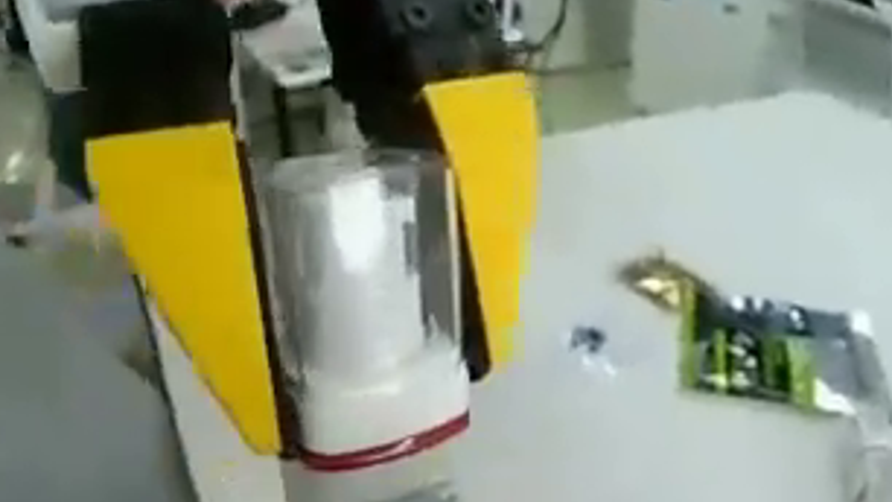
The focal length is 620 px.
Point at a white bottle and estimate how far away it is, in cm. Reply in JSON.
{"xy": [357, 223], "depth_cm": 8.1}
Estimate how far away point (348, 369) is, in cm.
8.4
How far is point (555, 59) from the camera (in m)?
3.42
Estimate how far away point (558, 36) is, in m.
3.35
